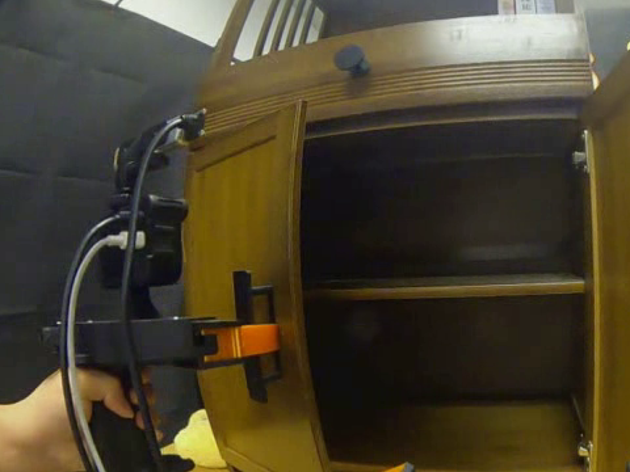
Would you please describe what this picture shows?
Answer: A hand holds a black gripper device with orange fingers at the handle of an open brown wooden cabinet door, with empty shelf space visible inside.
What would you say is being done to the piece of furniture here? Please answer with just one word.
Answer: Opening
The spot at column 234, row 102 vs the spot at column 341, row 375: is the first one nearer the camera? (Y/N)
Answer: Y
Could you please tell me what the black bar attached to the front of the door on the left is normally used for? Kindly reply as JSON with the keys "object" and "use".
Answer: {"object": "handle", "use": "pulling the door open or pushing it closed"}
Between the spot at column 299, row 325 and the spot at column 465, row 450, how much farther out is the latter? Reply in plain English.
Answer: Approximately 16.5 centimetres.
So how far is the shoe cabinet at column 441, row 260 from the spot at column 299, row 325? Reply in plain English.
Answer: Looks like 48.9 centimetres.
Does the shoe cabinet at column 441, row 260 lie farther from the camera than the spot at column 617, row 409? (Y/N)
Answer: Y
